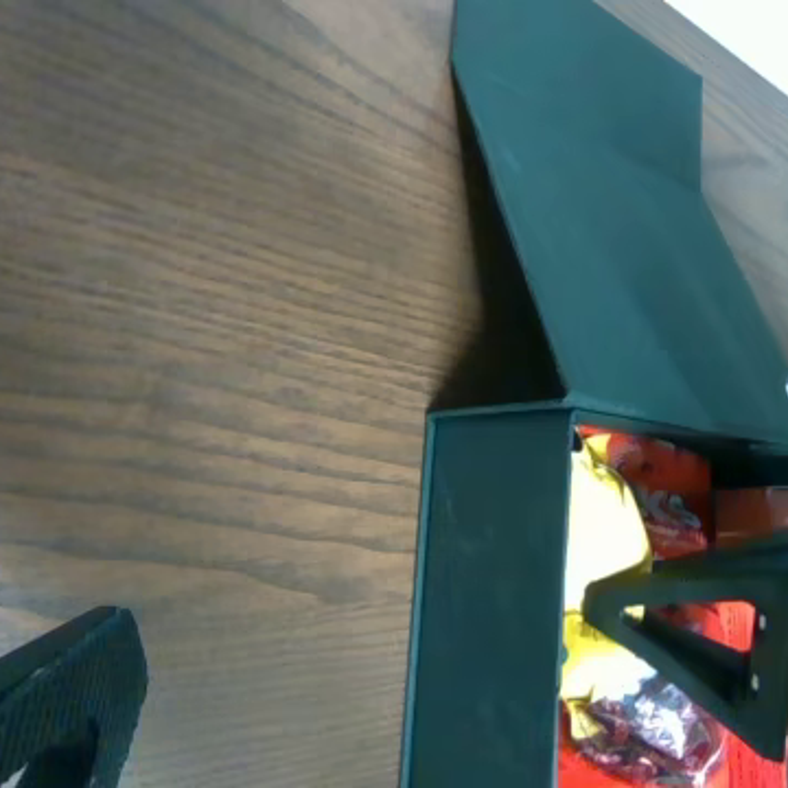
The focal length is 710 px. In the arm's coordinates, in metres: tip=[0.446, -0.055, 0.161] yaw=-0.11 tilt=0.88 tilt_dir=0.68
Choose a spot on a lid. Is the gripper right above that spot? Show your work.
Lid: pixel (581, 99)
Where the gripper would land: (111, 548)
Error right in the picture ≈ 0.218 m
Error up in the picture ≈ 0.225 m
Picture right, in the arm's axes = (cos(yaw), sin(yaw)) = (cos(-0.11), sin(-0.11)) = (0.994, -0.110)
Picture up, in the arm's axes = (-sin(yaw), cos(yaw)) = (0.110, 0.994)
Move = error right * picture right + error up * picture up = 0.218 * (0.994, -0.110) + 0.225 * (0.110, 0.994) = (0.241, 0.200) m
Goal = tip + move = (0.446, -0.055) + (0.241, 0.200) = (0.687, 0.145) m
Distance to move = sqrt(0.241^2 + 0.200^2) = 0.313 m
Lined up (within 0.02 m)? 0.313 >= 0.02, so no
